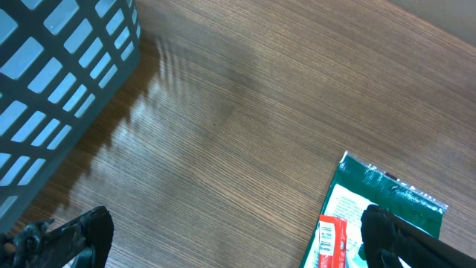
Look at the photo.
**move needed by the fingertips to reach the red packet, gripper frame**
0.108m to the right, 0.144m down, 0.132m forward

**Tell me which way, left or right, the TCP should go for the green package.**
right

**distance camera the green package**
0.293m

